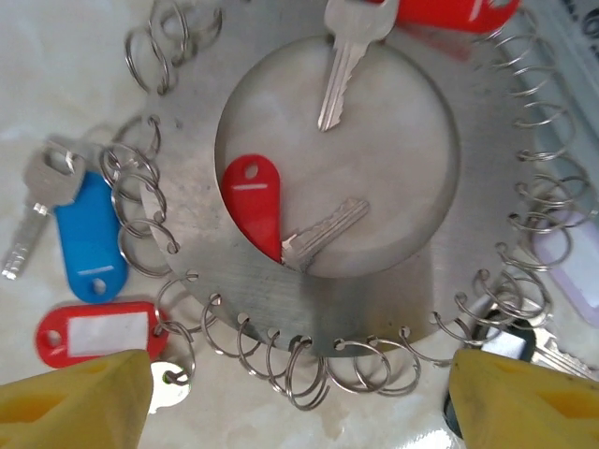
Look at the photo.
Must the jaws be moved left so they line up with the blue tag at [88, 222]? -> Yes
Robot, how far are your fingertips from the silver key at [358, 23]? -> About 11.8 centimeters.
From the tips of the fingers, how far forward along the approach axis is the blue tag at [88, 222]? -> Looks like 5.3 centimeters.
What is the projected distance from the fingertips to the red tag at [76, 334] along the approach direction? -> That'd be 3.6 centimeters.
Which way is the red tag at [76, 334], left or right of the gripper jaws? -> Pretty sure it's left.
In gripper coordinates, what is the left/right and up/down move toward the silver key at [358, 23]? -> Shift 2.1 centimeters to the right and 8.2 centimeters up.
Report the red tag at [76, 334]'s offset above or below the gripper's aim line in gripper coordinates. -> In the gripper frame, the vertical correction needed to align with the red tag at [76, 334] is 2.2 centimeters down.
